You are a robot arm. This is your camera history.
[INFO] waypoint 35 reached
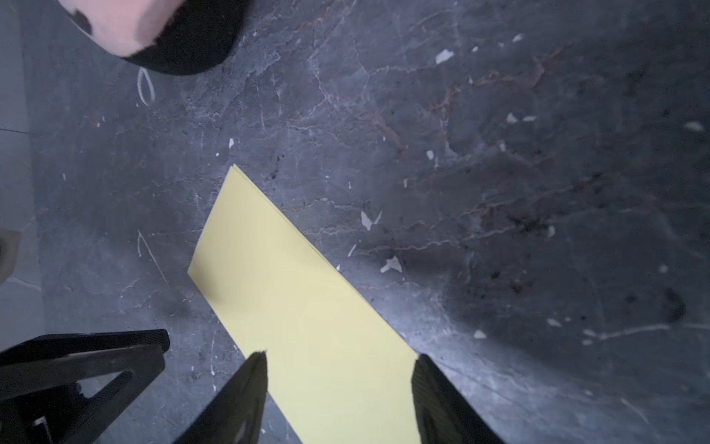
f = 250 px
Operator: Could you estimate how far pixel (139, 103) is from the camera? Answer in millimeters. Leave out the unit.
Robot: 225
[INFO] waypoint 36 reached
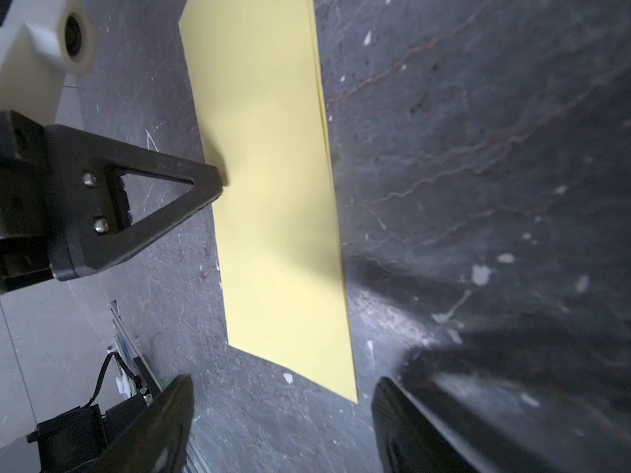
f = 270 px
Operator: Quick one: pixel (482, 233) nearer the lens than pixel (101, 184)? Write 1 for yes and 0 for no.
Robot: 1
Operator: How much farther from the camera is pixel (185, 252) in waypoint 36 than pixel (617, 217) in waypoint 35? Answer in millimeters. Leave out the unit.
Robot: 132
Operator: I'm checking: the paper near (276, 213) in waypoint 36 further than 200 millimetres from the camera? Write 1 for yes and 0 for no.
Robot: 0
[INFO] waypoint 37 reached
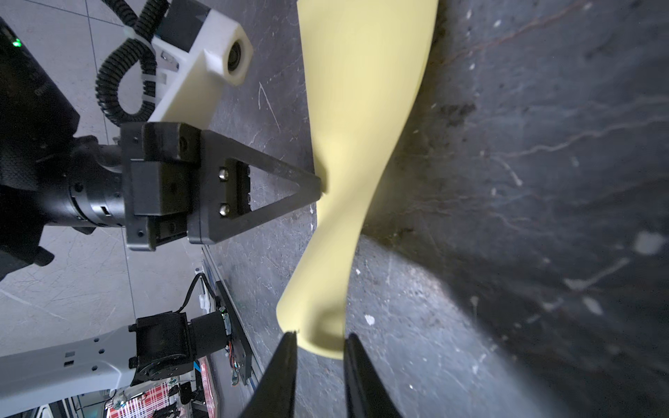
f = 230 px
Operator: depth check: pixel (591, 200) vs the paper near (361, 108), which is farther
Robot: paper near (361, 108)
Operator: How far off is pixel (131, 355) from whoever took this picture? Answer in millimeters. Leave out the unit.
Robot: 321
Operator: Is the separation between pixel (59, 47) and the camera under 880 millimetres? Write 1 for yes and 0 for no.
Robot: 1
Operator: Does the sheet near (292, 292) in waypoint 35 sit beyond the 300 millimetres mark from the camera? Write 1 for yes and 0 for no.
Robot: 0
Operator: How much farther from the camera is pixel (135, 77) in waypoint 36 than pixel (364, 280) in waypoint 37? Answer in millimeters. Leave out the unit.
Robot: 80
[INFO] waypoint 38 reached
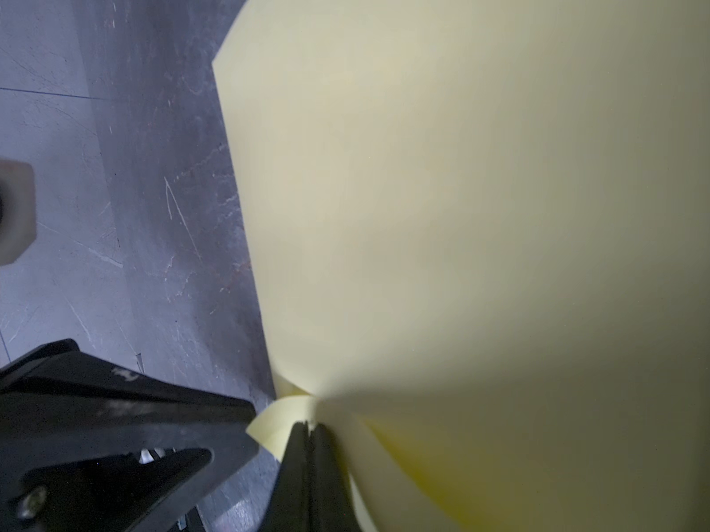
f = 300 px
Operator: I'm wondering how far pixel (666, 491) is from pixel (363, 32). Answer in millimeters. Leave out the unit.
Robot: 76
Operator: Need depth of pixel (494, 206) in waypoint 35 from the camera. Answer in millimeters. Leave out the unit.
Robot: 102
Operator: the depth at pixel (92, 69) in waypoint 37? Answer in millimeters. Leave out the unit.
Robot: 464
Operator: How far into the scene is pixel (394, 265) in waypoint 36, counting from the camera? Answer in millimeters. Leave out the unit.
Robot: 96
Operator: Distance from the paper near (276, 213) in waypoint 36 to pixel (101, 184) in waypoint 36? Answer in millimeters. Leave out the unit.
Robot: 88
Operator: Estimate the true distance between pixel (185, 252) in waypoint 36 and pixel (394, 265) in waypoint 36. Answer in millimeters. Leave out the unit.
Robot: 184
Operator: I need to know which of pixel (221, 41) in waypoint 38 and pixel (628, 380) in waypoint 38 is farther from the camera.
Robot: pixel (221, 41) in waypoint 38
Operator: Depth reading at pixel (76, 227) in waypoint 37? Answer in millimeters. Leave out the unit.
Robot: 164
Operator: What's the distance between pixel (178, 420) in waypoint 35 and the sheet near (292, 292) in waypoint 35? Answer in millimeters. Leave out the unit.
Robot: 197
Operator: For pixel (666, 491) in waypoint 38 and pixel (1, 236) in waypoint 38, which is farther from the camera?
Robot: pixel (1, 236) in waypoint 38
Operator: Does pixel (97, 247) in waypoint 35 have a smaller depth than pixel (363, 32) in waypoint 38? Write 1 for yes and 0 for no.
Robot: 0
